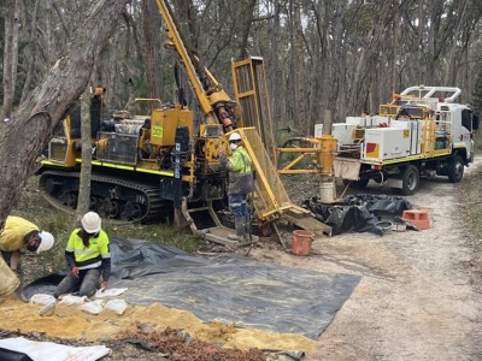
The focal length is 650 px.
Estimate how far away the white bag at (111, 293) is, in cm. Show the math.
Edge pixels: (95, 294), (126, 291)
Physical size ~ 37.5 cm
Size in pixels = sqrt((126 - 95)**2 + (294 - 291)**2) = 31 px
Distance from the camera = focal length * physical size / size in pixels = 650 * 37.5 / 31 = 786.3 cm
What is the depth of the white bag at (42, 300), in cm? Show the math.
Edge pixels: (30, 298), (56, 301)
Physical size ~ 29.0 cm
Size in pixels = sqrt((56 - 30)**2 + (301 - 298)**2) = 26 px
Distance from the camera = focal length * physical size / size in pixels = 650 * 29.0 / 26 = 725.0 cm
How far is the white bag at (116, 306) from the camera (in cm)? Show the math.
Edge pixels: (104, 306), (127, 306)
Physical size ~ 25.8 cm
Size in pixels = 127 - 104 = 23 px
Distance from the camera = focal length * physical size / size in pixels = 650 * 25.8 / 23 = 729.1 cm
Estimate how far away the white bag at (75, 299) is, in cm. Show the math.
Edge pixels: (59, 299), (89, 299)
Physical size ~ 33.2 cm
Size in pixels = 89 - 59 = 30 px
Distance from the camera = focal length * physical size / size in pixels = 650 * 33.2 / 30 = 719.3 cm
